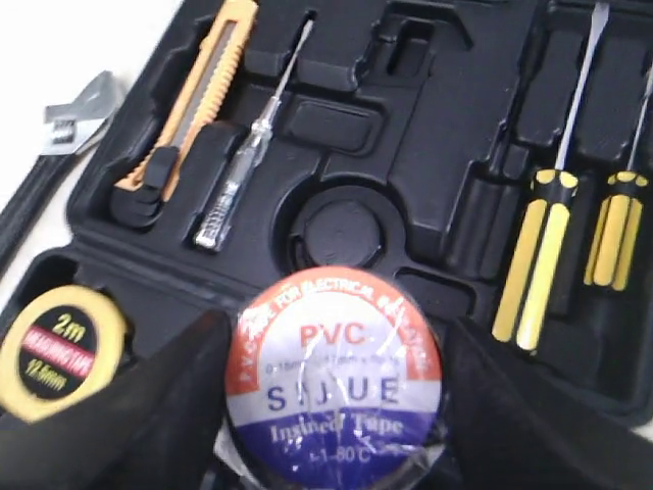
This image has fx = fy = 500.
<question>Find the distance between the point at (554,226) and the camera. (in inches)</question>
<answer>8.2 in.</answer>
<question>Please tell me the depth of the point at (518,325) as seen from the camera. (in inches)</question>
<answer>7.9 in.</answer>
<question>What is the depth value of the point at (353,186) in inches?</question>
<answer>9.6 in.</answer>
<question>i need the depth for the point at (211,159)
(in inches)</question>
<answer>10.0 in.</answer>
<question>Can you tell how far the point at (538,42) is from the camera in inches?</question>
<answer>9.8 in.</answer>
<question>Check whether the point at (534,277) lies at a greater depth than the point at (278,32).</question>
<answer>No.</answer>
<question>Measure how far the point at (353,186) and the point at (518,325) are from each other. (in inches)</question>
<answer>3.8 in.</answer>
